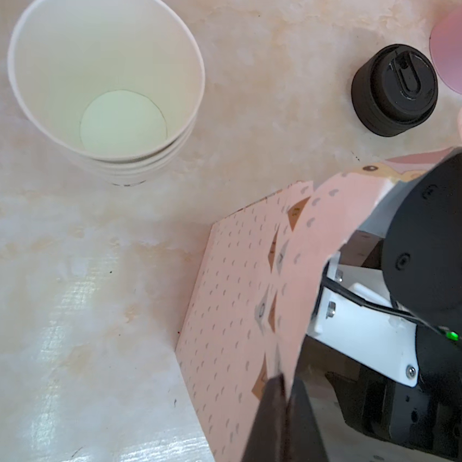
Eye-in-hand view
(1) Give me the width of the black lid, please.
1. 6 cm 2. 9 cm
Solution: 2
